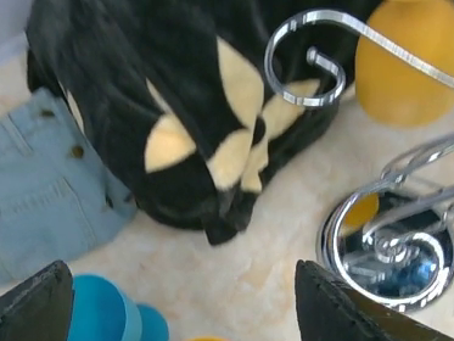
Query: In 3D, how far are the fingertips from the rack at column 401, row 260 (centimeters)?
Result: 42.2 centimeters.
